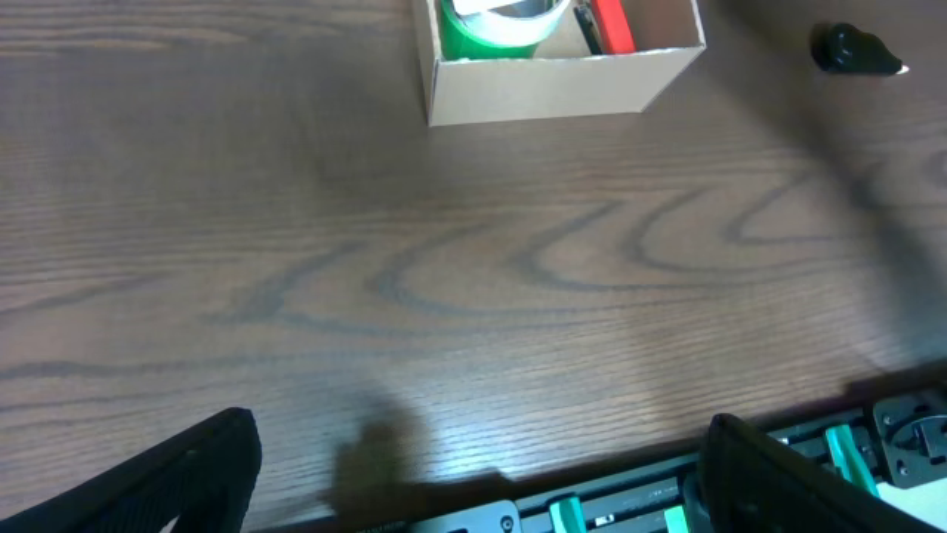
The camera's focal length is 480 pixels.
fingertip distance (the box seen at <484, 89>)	0.29m.
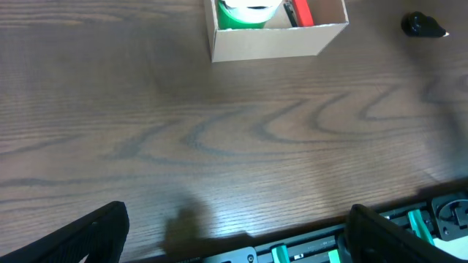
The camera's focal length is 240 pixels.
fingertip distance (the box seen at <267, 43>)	0.31m.
